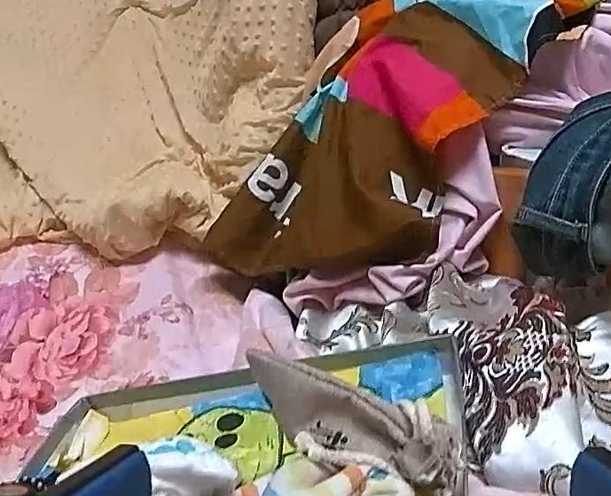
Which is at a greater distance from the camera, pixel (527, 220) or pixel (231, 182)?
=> pixel (231, 182)
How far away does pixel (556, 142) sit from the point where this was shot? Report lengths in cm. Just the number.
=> 50.2
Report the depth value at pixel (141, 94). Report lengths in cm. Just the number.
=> 108.2
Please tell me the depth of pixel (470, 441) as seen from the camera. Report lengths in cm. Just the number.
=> 42.9
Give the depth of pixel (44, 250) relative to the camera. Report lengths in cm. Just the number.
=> 87.7
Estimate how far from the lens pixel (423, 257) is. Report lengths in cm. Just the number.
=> 64.8
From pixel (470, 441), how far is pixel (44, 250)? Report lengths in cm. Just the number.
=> 67.1
